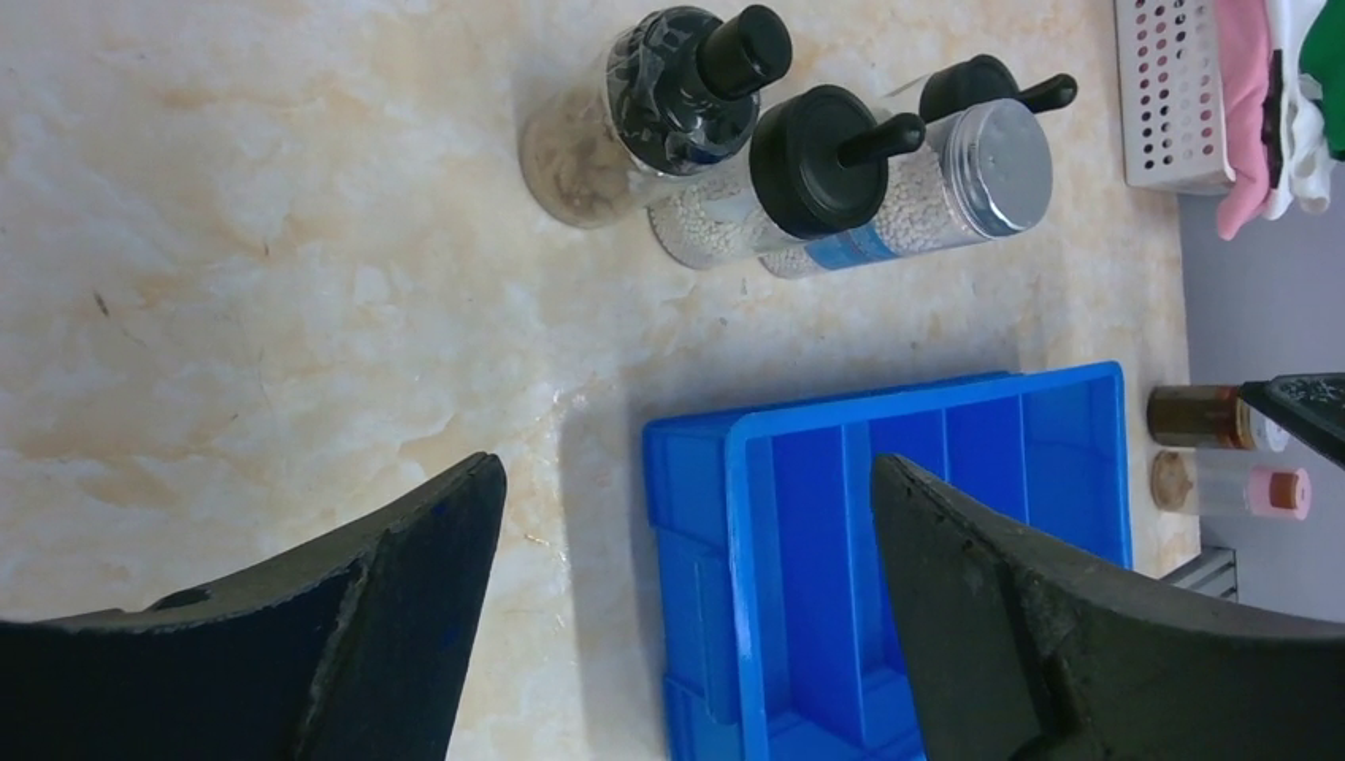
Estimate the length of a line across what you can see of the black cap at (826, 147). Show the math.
Physical span ~ 6.5 cm
Edge pixels: (792, 235), (848, 92)
Span in the image = sqrt((848 - 792)**2 + (235 - 92)**2) = 154 px
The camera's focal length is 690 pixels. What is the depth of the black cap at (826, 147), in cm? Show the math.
Depth = focal length * physical span / span in the image = 690 * 6.5 / 154 = 29.1 cm
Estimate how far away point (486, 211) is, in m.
0.318
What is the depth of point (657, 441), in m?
0.350
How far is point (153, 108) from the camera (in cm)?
25.0
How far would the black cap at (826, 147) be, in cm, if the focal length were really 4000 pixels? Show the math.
Depth = focal length * physical span / span in the image = 4000 * 6.5 / 154 = 168.8 cm
